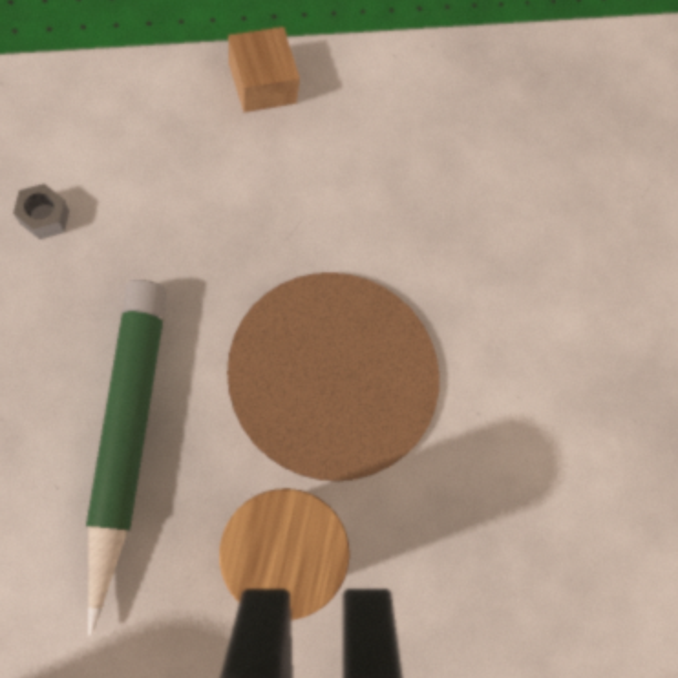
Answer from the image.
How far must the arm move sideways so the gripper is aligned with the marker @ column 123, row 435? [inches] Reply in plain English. Measured left/right from the fingertips, the marker @ column 123, row 435 sits 3.3 inches to the left.
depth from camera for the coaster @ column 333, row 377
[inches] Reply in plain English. The distance from the camera to the coaster @ column 333, row 377 is 12.0 inches.
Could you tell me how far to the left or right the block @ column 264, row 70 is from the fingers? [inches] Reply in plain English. The horizontal offset in the image from the tool tip to the block @ column 264, row 70 is 1.3 inches to the left.
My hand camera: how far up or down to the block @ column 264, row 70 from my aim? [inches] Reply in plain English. To bring the jaws onto the block @ column 264, row 70 vertically in the wrist view, the gripper should travel 5.1 inches up.
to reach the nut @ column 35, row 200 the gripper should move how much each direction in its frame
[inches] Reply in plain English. To touch the nut @ column 35, row 200, the robot must shift its gripper 5.2 inches to the left, 2.9 inches up and 8.7 inches forward.
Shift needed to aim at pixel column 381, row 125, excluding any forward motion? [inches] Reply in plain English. Aligning the claw with pixel column 381, row 125 in the tool frame takes 0.9 inches to the right and 4.3 inches up.
